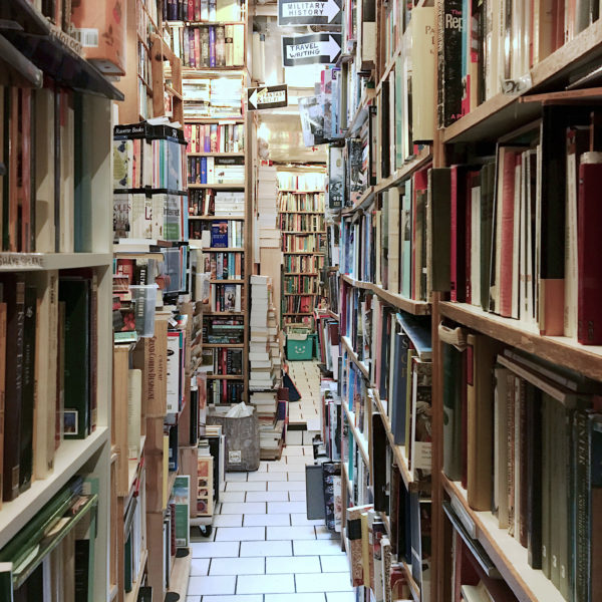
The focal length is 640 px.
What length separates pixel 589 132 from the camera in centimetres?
71

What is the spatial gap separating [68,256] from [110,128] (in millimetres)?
349

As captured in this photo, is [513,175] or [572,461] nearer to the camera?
[572,461]

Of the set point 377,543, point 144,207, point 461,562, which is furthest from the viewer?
point 144,207

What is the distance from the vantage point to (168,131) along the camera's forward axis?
2.73m

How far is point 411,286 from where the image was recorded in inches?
59.9

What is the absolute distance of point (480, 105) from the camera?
0.99 m

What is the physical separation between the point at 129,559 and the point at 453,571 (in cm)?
107

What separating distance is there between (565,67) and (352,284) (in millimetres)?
2161

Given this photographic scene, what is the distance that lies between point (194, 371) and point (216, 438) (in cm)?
58

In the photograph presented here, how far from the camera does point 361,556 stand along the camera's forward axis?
220cm

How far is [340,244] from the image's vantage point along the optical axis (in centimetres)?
369

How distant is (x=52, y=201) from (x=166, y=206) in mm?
1673

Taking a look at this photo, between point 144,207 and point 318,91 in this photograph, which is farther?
point 318,91

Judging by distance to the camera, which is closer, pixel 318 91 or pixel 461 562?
pixel 461 562

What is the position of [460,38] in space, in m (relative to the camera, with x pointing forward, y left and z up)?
(1.16, -0.29, 0.48)

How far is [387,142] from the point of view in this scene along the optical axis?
1.87m

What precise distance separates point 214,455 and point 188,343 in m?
1.03

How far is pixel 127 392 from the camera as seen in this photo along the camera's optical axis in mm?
1723

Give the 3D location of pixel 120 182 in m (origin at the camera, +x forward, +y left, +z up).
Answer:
(2.57, 0.73, 0.48)

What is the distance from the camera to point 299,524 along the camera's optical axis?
3.74 m

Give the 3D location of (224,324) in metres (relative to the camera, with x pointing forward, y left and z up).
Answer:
(5.54, 0.67, -0.20)

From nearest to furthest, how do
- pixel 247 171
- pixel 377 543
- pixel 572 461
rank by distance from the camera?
pixel 572 461 < pixel 377 543 < pixel 247 171
